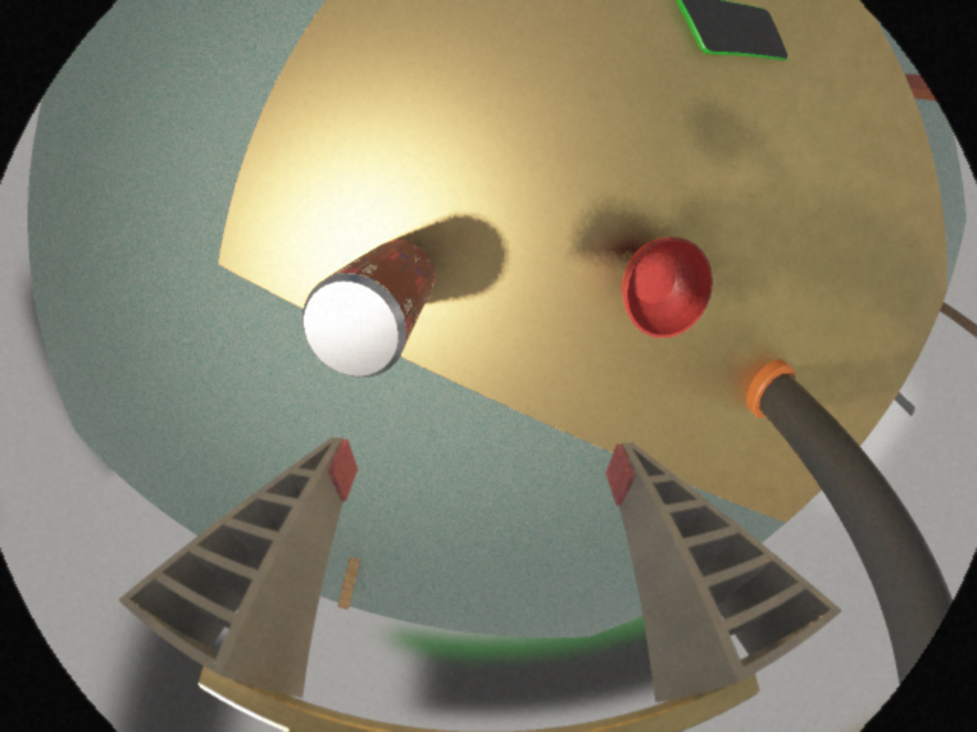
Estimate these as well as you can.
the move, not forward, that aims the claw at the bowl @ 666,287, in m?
0.175 metres to the right; 0.000 metres up
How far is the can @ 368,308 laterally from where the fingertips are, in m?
0.061 metres to the left
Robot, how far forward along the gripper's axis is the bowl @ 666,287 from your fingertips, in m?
~0.208 metres
